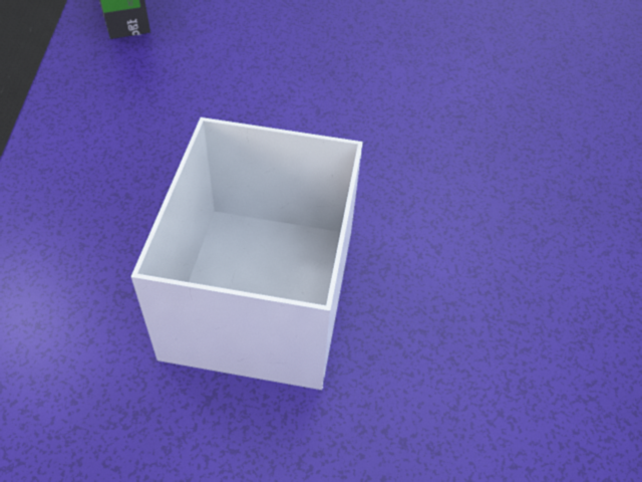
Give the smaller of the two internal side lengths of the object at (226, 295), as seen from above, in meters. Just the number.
0.076

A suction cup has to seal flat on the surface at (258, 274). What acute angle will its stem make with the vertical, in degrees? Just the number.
0

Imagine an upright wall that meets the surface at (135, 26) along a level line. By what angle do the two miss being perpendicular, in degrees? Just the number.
90

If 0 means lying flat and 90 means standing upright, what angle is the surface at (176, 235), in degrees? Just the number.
90

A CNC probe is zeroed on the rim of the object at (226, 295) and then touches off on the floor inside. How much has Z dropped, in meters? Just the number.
0.067

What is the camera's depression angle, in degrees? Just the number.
51

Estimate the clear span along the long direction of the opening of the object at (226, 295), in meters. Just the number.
0.093

